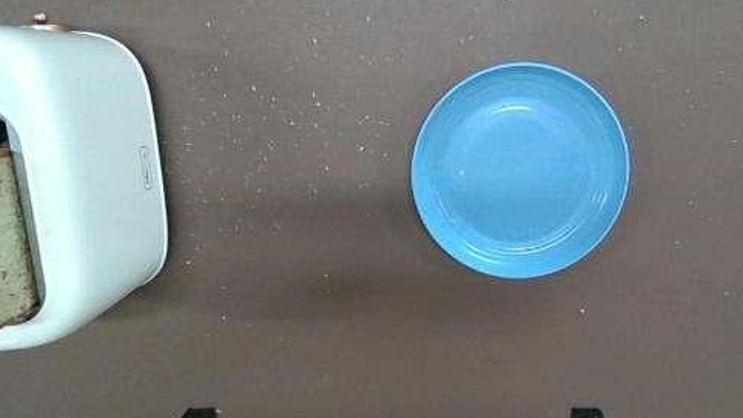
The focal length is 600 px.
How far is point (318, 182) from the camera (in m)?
0.560
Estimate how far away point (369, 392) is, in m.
0.603
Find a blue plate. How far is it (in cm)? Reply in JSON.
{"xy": [523, 161], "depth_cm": 55.4}
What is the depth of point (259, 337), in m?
0.587
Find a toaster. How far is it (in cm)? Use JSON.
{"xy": [47, 88], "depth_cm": 38.7}
